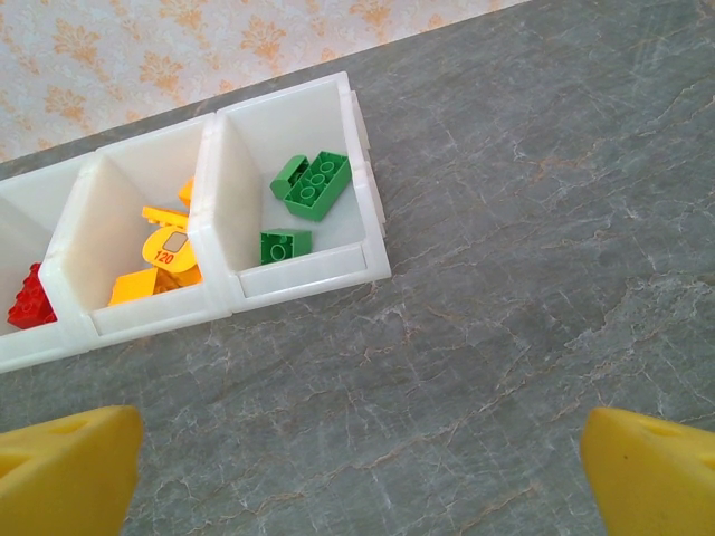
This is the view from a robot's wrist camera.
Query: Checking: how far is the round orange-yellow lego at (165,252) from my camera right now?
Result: Roughly 14.1 in.
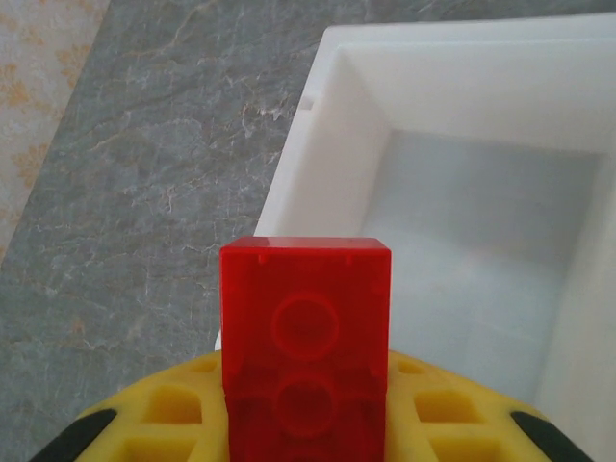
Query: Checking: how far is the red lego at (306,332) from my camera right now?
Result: Roughly 2.7 in.
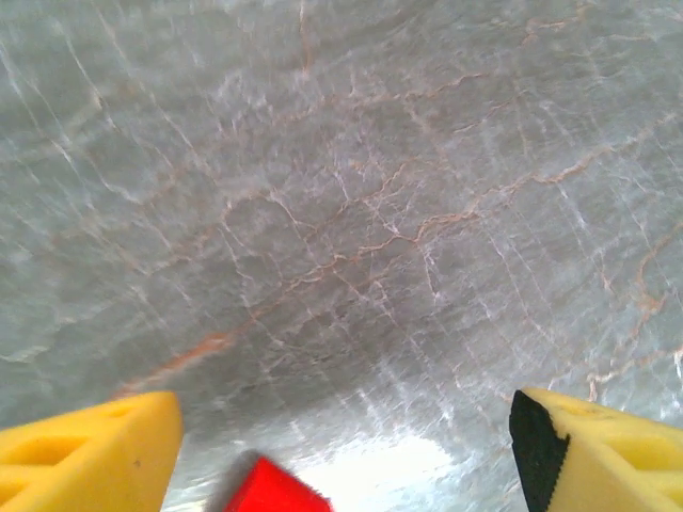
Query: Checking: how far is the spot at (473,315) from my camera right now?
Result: Roughly 6.7 in.
